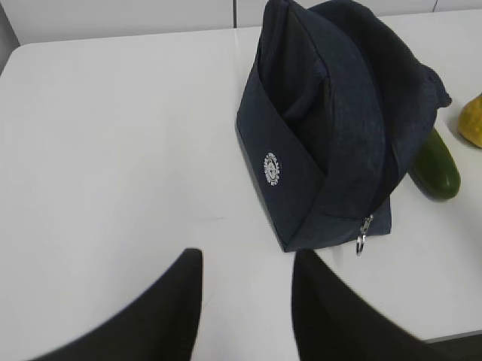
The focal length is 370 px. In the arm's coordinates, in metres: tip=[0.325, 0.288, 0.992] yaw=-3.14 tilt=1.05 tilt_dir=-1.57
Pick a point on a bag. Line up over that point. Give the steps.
Bag: at (337, 113)
Going straight down, the gripper lands: below the image
Error right in the image ≈ 0.064 m
Error up in the image ≈ 0.145 m
Image right, in the arm's axes = (cos(yaw), sin(yaw)) = (cos(-3.14), sin(-3.14)) = (-1.000, -0.002)
Image up, in the arm's axes = (-sin(yaw), cos(yaw)) = (0.002, -1.000)
Move = error right × image right + error up × image up = 0.064 × (-1.000, -0.002) + 0.145 × (0.002, -1.000) = (-0.064, -0.145) m
Goal = tip + move = (0.325, 0.288) + (-0.064, -0.145) = (0.261, 0.143) m
Distance to move = √((-0.064)² + (-0.145)²) = 0.158 m
Already lined up (within 0.02 m)? 0.158 ≥ 0.02, so no
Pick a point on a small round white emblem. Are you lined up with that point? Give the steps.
Small round white emblem: at (272, 165)
Going straight down, the gripper lands: below the image
Error right in the image ≈ 0.029 m
Error up in the image ≈ 0.191 m
Image right, in the arm's axes = (cos(yaw), sin(yaw)) = (cos(-3.14), sin(-3.14)) = (-1.000, -0.002)
Image up, in the arm's axes = (-sin(yaw), cos(yaw)) = (0.002, -1.000)
Move = error right × image right + error up × image up = 0.029 × (-1.000, -0.002) + 0.191 × (0.002, -1.000) = (-0.029, -0.191) m
Goal = tip + move = (0.325, 0.288) + (-0.029, -0.191) = (0.296, 0.097) m
Distance to move = √((-0.029)² + (-0.191)²) = 0.193 m
Lined up (within 0.02 m)? 0.193 ≥ 0.02, so no
